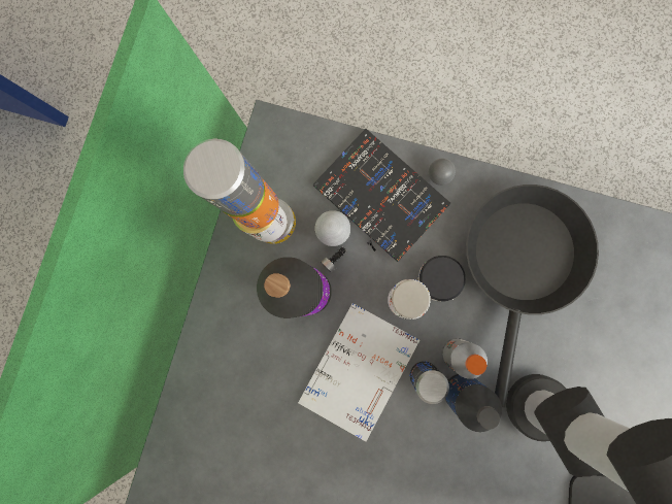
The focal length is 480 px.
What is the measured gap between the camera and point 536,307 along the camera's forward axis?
0.851m

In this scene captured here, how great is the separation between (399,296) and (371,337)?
0.486 feet

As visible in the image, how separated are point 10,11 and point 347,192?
184.1 centimetres

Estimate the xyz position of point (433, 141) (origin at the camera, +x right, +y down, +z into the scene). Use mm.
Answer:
(364, -410, 1754)

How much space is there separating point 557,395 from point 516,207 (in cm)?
35.6

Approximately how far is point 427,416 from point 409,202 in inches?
15.89

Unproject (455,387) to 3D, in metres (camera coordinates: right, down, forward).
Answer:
(0.205, 0.231, 0.802)

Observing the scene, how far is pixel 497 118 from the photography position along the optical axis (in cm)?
174.5

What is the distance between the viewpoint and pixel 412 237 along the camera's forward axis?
897 millimetres

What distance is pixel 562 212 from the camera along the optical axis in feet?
2.884

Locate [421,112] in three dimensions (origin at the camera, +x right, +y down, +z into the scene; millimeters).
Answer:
(321, -521, 1770)

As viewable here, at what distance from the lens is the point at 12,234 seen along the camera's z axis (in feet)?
6.027

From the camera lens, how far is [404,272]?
90.5 centimetres

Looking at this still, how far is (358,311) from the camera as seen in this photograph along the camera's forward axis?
2.935ft

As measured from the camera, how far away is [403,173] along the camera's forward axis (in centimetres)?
91.2

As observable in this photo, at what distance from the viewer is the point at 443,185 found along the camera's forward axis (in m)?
0.895

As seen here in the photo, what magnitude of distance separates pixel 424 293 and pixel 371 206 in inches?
8.70
